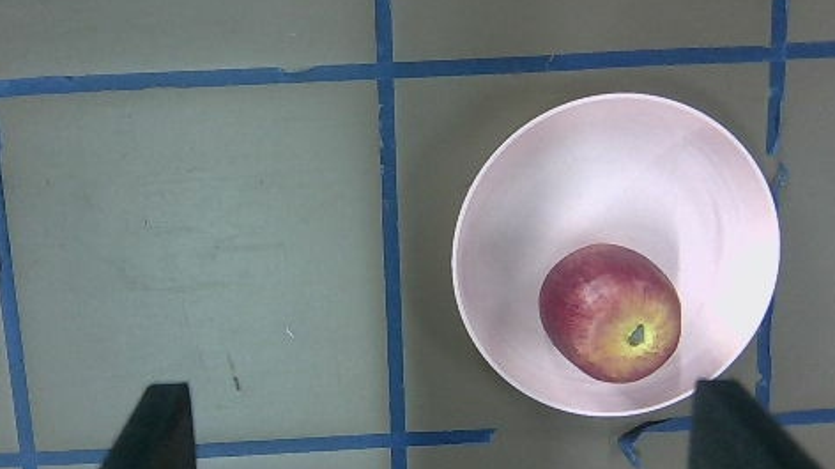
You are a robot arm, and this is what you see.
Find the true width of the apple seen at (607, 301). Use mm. Something like 80mm.
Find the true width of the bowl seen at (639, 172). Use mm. Something like 196mm.
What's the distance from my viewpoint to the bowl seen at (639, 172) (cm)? Roughly 50.8cm from the viewpoint.
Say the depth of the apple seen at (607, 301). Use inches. Estimated at 17.7in.
